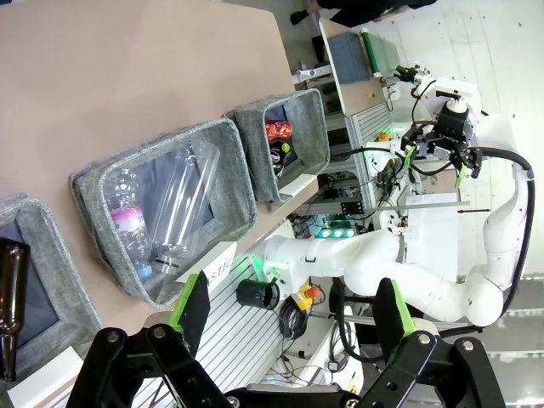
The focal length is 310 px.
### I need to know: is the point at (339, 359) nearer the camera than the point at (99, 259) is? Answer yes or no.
No

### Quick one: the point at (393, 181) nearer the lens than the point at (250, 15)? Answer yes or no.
No

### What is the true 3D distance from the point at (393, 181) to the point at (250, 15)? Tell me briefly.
Estimated: 1.782 m.

